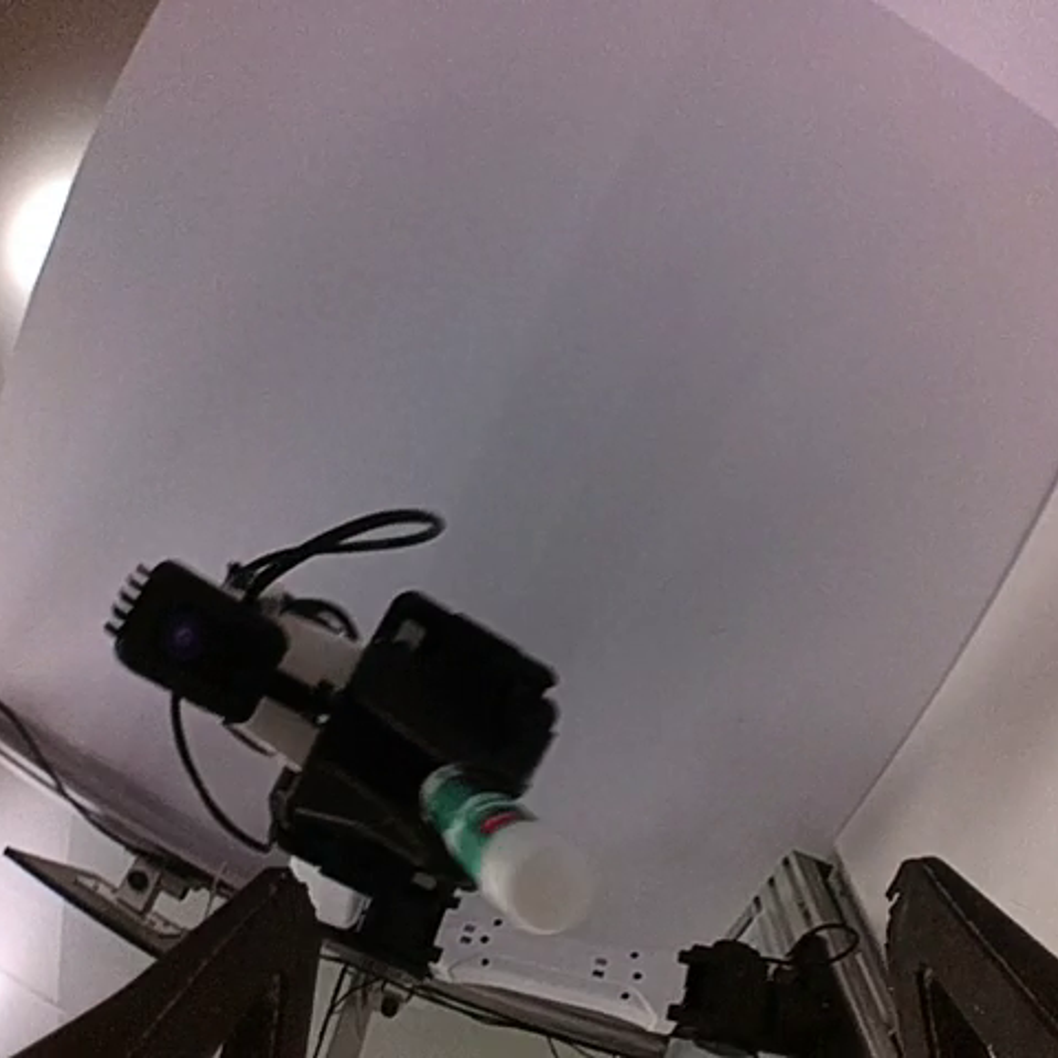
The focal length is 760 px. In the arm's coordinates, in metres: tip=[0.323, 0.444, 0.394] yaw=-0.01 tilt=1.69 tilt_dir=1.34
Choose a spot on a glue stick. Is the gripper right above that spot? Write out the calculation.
Glue stick: at (503, 847)
Spot straight below the gripper: right of the picture
Gap right in the picture ≈ -0.036 m
Gap up in the picture ≈ 0.056 m
Picture right, in the arm's axes = (cos(yaw), sin(yaw)) = (cos(-0.01), sin(-0.01)) = (1.000, -0.010)
Picture up, in the arm's axes = (-sin(yaw), cos(yaw)) = (0.010, 1.000)
Move = gap right × picture right + gap up × picture up = -0.036 × (1.000, -0.010) + 0.056 × (0.010, 1.000) = (-0.035, 0.056) m
Target = tip + move = (0.323, 0.444) + (-0.035, 0.056) = (0.288, 0.500) m
Length of the move = √((-0.035)² + 0.056²) = 0.066 m
Lined up (within 0.02 m)? 0.066 ≥ 0.02, so no
